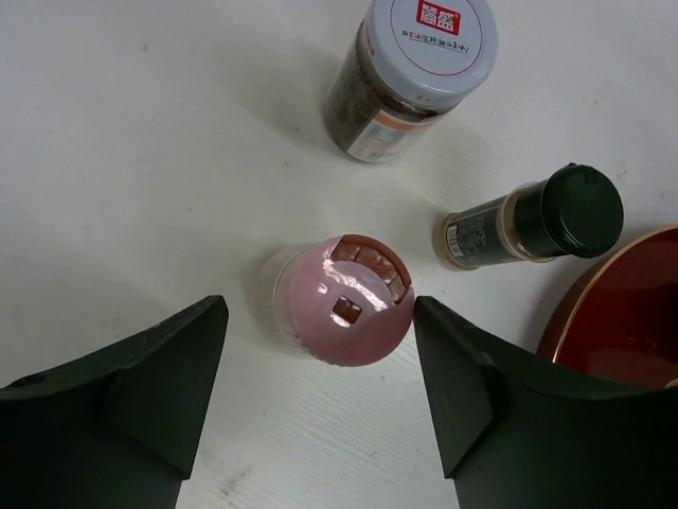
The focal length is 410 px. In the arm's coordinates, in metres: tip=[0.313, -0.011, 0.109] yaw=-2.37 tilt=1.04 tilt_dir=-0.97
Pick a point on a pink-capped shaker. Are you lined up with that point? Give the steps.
Pink-capped shaker: pixel (341, 300)
Going straight down, the gripper lands at: (318, 306)
Error right in the picture ≈ 0.006 m
Error up in the picture ≈ 0.002 m
Picture right, in the arm's axes = (cos(yaw), sin(yaw)) = (cos(-2.37), sin(-2.37)) = (-0.717, -0.697)
Picture up, in the arm's axes = (-sin(yaw), cos(yaw)) = (0.697, -0.717)
Move = error right × picture right + error up × picture up = 0.006 × (-0.717, -0.697) + 0.002 × (0.697, -0.717) = (-0.003, -0.006) m
Goal = tip + move = (0.313, -0.011) + (-0.003, -0.006) = (0.310, -0.017) m
Distance to move = √((-0.003)² + (-0.006)²) = 0.007 m
Lined up (within 0.02 m)? 0.007 < 0.02, so yes
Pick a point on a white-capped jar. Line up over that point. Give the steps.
White-capped jar: pixel (424, 64)
Going straight down, the gripper lands at: (318, 306)
Error right in the picture ≈ 0.046 m
Error up in the picture ≈ 0.102 m
Picture right, in the arm's axes = (cos(yaw), sin(yaw)) = (cos(-2.37), sin(-2.37)) = (-0.717, -0.697)
Picture up, in the arm's axes = (-sin(yaw), cos(yaw)) = (0.697, -0.717)
Move = error right × picture right + error up × picture up = 0.046 × (-0.717, -0.697) + 0.102 × (0.697, -0.717) = (0.038, -0.105) m
Goal = tip + move = (0.313, -0.011) + (0.038, -0.105) = (0.351, -0.116) m
Distance to move = √(0.038² + (-0.105)²) = 0.112 m
Lined up before moving (within 0.02 m)? 0.112 ≥ 0.02, so no
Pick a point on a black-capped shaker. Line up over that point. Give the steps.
Black-capped shaker: pixel (530, 223)
Going straight down, the gripper lands at: (318, 306)
Error right in the picture ≈ 0.099 m
Error up in the picture ≈ 0.037 m
Picture right, in the arm's axes = (cos(yaw), sin(yaw)) = (cos(-2.37), sin(-2.37)) = (-0.717, -0.697)
Picture up, in the arm's axes = (-sin(yaw), cos(yaw)) = (0.697, -0.717)
Move = error right × picture right + error up × picture up = 0.099 × (-0.717, -0.697) + 0.037 × (0.697, -0.717) = (-0.045, -0.096) m
Goal = tip + move = (0.313, -0.011) + (-0.045, -0.096) = (0.268, -0.107) m
Distance to move = √((-0.045)² + (-0.096)²) = 0.106 m
Lined up before moving (within 0.02 m)? 0.106 ≥ 0.02, so no
